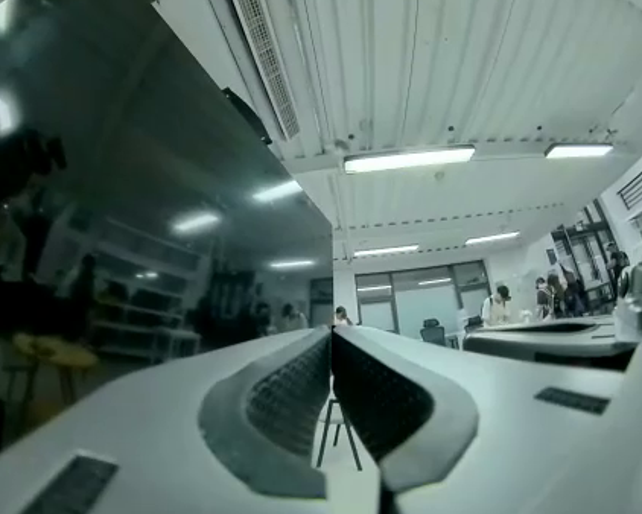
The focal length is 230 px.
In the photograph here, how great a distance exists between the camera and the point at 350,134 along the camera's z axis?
202.5 centimetres

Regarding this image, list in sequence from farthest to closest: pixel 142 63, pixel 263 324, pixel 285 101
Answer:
pixel 285 101
pixel 263 324
pixel 142 63

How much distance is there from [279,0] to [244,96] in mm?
689

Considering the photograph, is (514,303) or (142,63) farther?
(514,303)

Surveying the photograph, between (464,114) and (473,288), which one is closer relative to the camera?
(464,114)

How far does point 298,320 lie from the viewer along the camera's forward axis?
2.408 feet

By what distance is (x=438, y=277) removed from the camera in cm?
517.0

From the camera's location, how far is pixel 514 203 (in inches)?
129.27

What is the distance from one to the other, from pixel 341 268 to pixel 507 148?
4079 mm

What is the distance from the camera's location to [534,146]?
1880 millimetres

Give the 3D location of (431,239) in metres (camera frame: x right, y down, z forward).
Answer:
(2.377, -0.322, 4.655)

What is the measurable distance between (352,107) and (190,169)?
1.845m

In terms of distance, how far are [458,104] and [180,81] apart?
227.3 cm

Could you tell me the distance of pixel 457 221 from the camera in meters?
3.878

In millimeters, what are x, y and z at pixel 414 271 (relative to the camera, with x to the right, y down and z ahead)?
(2232, 393, 5321)

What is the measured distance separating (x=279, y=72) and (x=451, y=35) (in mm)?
1297

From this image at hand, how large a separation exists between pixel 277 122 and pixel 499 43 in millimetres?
1914

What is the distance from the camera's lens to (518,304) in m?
4.428

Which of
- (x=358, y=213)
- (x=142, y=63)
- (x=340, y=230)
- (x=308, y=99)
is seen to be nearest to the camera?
(x=142, y=63)

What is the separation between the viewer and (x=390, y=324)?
5.167m

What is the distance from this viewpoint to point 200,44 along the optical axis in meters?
0.883

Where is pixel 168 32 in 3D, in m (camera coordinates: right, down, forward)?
(-0.312, -0.421, 0.266)

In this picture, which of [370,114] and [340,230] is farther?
[340,230]
